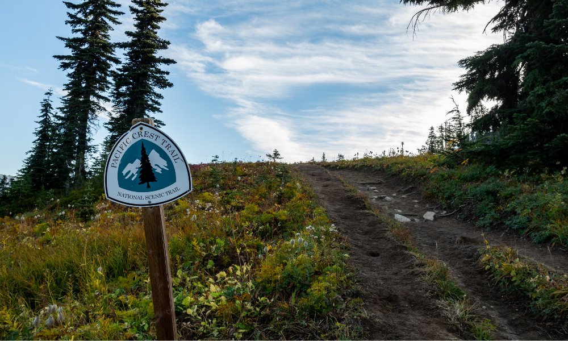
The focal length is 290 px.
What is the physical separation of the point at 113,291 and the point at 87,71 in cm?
2730

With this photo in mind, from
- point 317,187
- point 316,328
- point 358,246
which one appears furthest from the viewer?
point 317,187

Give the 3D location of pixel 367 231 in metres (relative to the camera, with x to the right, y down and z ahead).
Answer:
(2.17, 1.57, 7.61)

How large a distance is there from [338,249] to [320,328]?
2.16 m

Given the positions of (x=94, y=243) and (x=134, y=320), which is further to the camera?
(x=94, y=243)

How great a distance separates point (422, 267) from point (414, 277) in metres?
0.35

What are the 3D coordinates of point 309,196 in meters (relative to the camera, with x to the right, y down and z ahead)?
(0.87, 0.87, 9.88)

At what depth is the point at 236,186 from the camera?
12461mm

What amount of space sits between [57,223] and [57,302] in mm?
5675

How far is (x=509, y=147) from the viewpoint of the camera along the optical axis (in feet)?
30.5

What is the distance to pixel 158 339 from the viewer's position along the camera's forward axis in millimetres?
2877

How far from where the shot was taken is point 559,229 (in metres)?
6.51

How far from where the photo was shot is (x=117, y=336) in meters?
3.52

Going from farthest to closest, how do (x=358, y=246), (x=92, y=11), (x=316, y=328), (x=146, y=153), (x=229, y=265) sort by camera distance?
(x=92, y=11) > (x=358, y=246) > (x=229, y=265) > (x=316, y=328) > (x=146, y=153)

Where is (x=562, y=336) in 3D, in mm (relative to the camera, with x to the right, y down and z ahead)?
(3772, 2246, 3986)

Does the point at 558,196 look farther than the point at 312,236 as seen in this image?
Yes

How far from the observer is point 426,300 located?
4414 mm

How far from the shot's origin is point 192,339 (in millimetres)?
3619

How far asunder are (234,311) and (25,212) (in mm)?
19756

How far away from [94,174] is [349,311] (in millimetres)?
20930

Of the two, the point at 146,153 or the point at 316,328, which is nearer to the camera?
the point at 146,153

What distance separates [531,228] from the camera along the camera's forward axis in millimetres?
7230

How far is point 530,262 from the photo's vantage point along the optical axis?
5.36m
